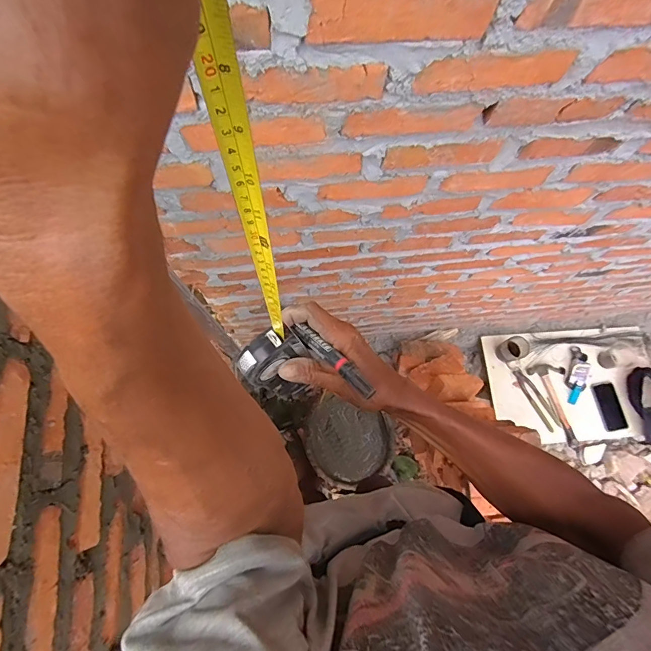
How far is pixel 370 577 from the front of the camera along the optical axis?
0.916 ft

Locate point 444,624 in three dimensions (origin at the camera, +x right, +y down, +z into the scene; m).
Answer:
(0.061, 0.152, 0.204)

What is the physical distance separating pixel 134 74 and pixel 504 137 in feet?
1.74

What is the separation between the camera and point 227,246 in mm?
665

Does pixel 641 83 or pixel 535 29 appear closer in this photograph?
pixel 535 29

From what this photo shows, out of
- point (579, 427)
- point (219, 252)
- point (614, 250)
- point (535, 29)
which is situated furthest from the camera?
point (579, 427)

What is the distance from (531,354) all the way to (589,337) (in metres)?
0.21

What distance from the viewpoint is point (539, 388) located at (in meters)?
1.30

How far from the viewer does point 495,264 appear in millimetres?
857

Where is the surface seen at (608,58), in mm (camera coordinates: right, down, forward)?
(275, -259, 389)

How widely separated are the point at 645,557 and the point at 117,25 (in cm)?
42.7

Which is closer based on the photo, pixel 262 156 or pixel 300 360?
pixel 300 360

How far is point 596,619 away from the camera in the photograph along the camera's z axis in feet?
0.63

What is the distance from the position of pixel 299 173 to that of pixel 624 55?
34.9 centimetres

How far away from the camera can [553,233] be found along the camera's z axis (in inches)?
29.03

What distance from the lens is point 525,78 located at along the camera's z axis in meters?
0.40

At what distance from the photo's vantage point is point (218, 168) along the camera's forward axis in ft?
1.58

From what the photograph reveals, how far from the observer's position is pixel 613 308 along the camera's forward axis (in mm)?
1302

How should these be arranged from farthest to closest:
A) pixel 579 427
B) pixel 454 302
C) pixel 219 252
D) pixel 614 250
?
pixel 579 427 > pixel 454 302 > pixel 614 250 > pixel 219 252

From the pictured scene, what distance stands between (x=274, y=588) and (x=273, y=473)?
5.9cm

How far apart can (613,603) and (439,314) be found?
1.03 metres

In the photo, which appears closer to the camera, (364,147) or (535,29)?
(535,29)

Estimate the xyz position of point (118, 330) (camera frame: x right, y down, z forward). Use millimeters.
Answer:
(-46, 1, 90)
